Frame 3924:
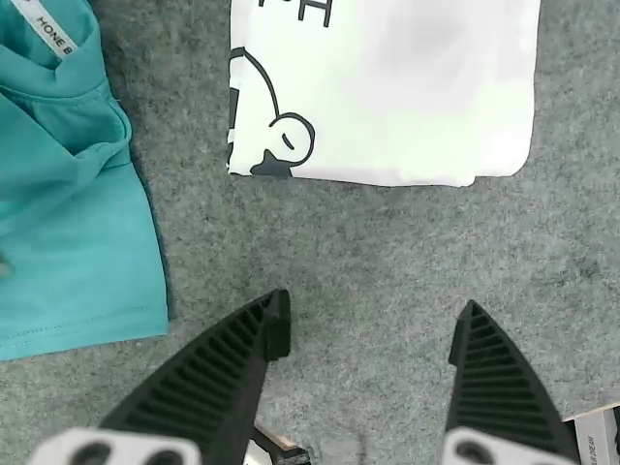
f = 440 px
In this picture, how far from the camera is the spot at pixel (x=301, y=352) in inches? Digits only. 10.7
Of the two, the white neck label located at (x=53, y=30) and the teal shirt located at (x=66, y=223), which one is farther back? teal shirt
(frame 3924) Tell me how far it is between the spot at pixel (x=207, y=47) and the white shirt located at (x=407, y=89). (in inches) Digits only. 4.2
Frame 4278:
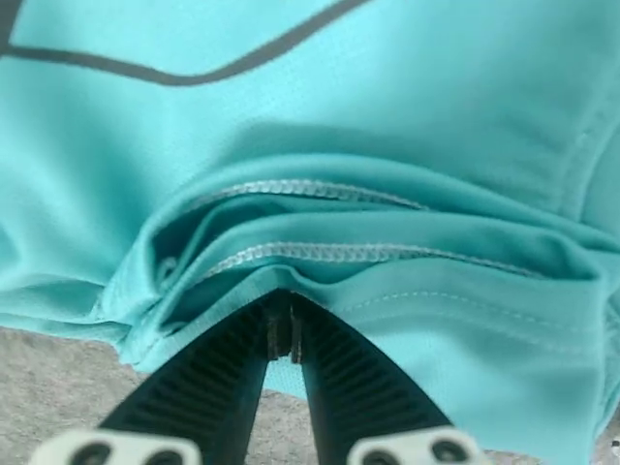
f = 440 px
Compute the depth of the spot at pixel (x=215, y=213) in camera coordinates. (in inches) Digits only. 4.2
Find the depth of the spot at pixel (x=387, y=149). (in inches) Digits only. 4.0
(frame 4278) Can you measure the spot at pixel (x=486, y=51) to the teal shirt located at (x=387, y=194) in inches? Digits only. 1.4
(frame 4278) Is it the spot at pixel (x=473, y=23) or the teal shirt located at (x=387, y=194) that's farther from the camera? teal shirt located at (x=387, y=194)
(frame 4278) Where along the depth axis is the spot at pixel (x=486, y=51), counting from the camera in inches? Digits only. 3.4
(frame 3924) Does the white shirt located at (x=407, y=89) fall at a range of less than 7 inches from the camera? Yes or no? no
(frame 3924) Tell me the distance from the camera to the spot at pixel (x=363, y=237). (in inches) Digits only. 10.3
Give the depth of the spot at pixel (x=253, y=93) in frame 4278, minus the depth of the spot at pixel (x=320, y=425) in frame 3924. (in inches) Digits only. -7.4
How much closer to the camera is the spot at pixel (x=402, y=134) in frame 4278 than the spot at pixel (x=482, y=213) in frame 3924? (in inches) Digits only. 6.5
